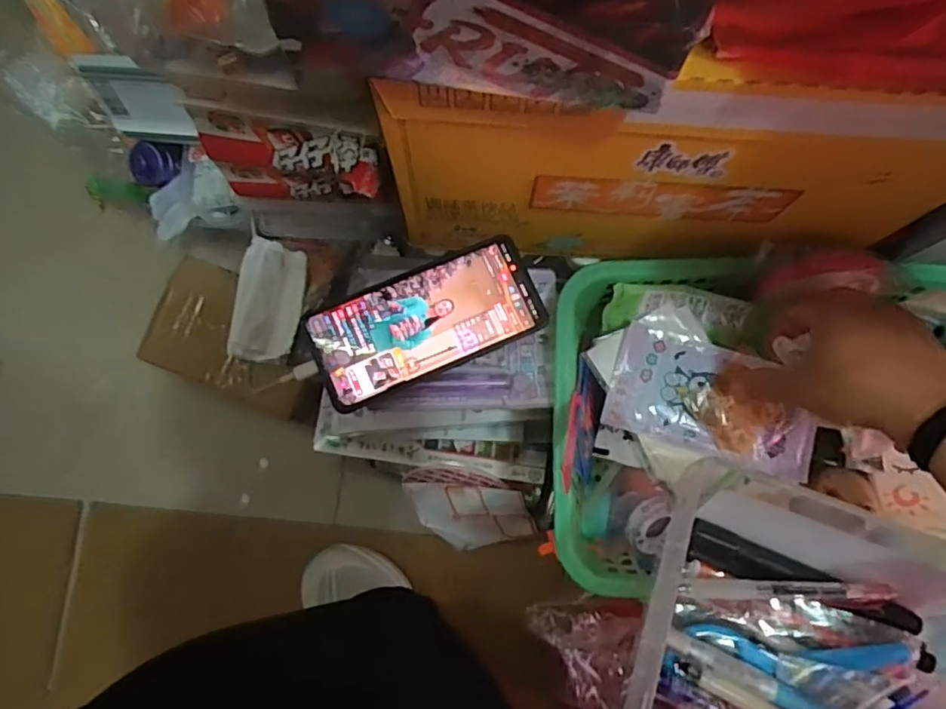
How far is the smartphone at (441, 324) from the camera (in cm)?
43.3
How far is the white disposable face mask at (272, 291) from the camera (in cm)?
45.7
